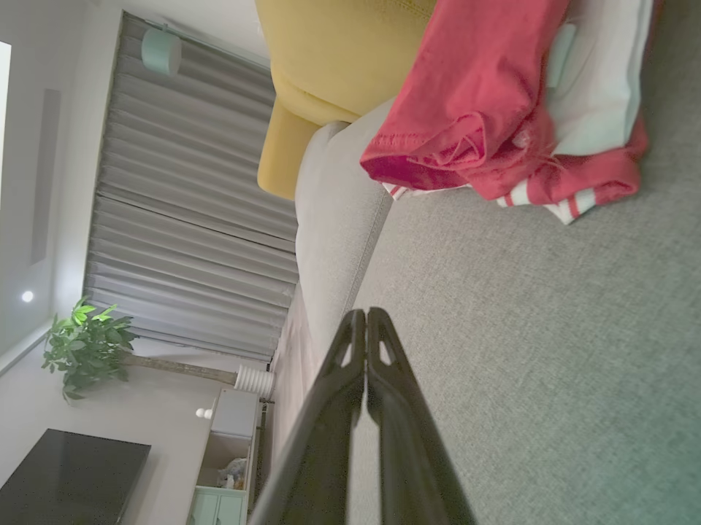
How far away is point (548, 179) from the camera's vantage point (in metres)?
0.152

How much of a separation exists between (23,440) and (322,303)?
307.5cm

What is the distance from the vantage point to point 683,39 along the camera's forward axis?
0.430 ft

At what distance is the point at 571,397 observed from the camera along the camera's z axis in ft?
0.421

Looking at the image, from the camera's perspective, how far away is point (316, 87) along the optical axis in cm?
130.3

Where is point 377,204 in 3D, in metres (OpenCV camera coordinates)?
(0.046, -0.096, 0.607)

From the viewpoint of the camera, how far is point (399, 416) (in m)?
0.065

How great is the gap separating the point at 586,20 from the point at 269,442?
124.34 inches

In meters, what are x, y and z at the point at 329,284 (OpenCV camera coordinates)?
(-0.040, 0.043, 0.689)

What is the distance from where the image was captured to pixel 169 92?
3319 mm

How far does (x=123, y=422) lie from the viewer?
9.331ft

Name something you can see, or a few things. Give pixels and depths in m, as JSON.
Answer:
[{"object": "grey pleated curtain", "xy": [187, 218], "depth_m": 3.652}, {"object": "dark flat screen", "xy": [63, 474], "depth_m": 2.212}, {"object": "green leafy plant", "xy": [86, 347], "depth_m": 2.942}]

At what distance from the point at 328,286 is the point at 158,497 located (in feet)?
8.606

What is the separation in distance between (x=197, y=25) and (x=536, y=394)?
322.2cm

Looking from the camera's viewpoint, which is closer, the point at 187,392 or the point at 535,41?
the point at 535,41

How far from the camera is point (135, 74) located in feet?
10.656

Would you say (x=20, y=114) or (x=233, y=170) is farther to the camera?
(x=233, y=170)
